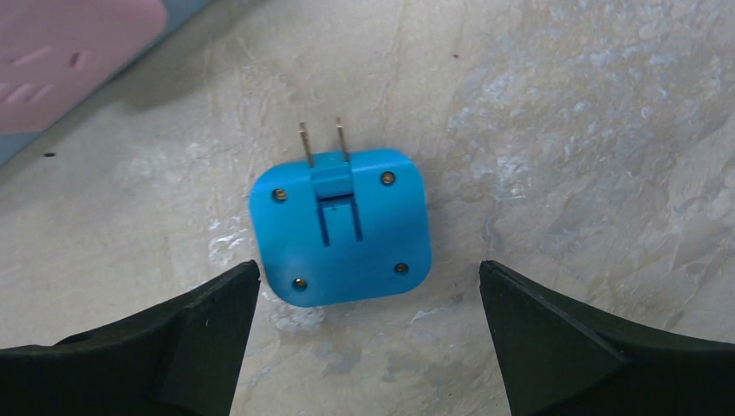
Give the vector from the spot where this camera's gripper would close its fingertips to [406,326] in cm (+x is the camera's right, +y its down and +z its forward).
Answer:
(1.6, 2.5, 2.1)

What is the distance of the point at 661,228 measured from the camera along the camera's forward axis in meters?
0.160

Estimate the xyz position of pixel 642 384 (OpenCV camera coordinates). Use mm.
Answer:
(45, 28, 62)

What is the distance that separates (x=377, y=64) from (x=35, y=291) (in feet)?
0.568

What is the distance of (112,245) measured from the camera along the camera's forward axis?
15.6 cm

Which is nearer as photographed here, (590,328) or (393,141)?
(590,328)

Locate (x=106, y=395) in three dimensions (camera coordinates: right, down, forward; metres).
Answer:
(-0.047, 0.032, 0.065)

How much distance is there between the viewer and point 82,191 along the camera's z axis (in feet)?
0.491

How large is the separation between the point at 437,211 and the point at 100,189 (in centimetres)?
13.6

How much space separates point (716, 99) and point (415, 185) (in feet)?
0.410

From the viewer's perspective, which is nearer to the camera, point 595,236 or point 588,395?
point 588,395

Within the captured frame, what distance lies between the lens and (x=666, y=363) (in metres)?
0.057

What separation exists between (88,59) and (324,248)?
0.292 feet

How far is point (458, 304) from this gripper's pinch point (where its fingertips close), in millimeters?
46

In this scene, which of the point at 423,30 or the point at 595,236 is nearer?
the point at 423,30

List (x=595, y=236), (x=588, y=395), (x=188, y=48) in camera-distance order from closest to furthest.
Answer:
(x=588, y=395), (x=188, y=48), (x=595, y=236)

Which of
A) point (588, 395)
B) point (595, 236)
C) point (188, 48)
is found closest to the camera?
point (588, 395)

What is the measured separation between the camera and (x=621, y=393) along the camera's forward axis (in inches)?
2.63

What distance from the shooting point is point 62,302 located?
0.162m

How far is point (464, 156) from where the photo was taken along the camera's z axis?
150 mm

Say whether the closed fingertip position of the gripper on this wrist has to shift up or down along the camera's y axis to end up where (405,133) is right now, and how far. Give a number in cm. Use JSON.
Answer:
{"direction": "up", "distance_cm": 5.7}

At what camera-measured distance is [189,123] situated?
0.472ft

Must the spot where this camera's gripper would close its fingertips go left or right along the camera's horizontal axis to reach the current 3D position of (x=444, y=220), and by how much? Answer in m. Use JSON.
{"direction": "right", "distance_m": 0.031}

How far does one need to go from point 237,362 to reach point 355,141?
0.295 feet

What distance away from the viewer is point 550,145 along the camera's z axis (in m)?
0.149

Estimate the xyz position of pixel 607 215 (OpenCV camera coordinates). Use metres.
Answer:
(0.098, 0.001, 0.157)

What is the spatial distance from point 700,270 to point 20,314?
301 mm
